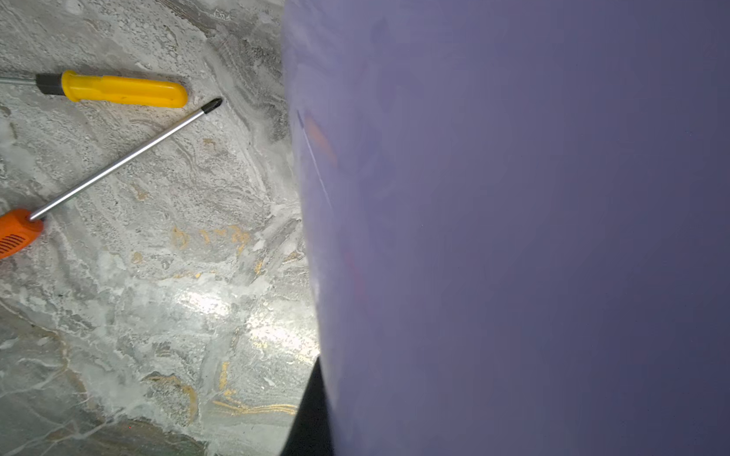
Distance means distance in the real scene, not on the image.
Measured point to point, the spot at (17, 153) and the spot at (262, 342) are 0.205 metres apart.
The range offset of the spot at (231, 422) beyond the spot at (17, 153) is 0.075 metres.
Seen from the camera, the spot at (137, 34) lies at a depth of 0.184 metres.
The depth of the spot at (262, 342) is 0.245 metres.
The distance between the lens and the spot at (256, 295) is 0.236 metres.
